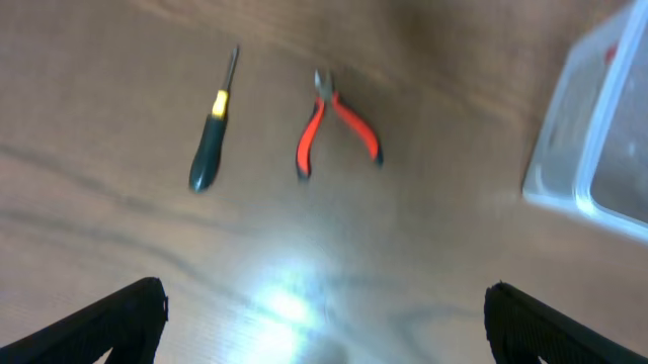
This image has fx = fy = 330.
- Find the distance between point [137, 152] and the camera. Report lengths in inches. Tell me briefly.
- Maybe 13.2 in.
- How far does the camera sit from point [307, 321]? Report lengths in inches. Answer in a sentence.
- It's 12.6 in away.
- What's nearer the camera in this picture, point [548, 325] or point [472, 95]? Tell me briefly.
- point [548, 325]
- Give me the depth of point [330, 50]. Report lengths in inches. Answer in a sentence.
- The depth is 13.0 in.
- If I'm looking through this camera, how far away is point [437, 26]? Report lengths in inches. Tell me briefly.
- Roughly 12.9 in from the viewpoint.
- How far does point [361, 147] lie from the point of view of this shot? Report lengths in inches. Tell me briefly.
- Maybe 12.8 in.
